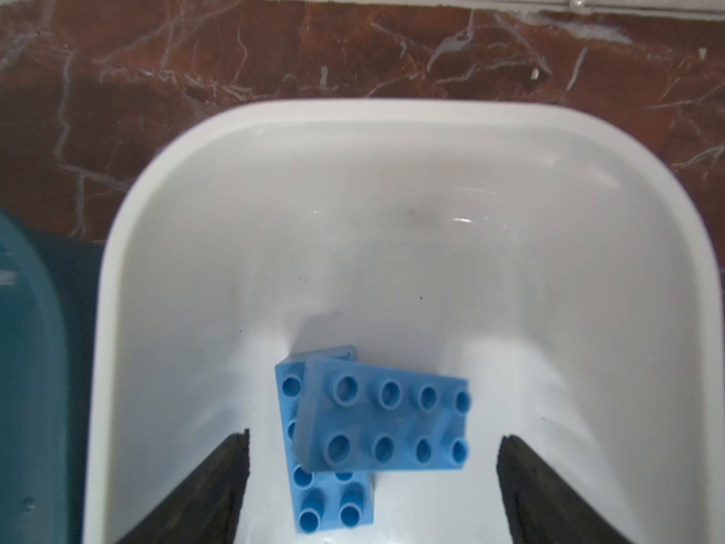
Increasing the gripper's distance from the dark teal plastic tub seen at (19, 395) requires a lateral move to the right.
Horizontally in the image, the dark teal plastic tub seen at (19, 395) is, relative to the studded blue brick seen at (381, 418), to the left.
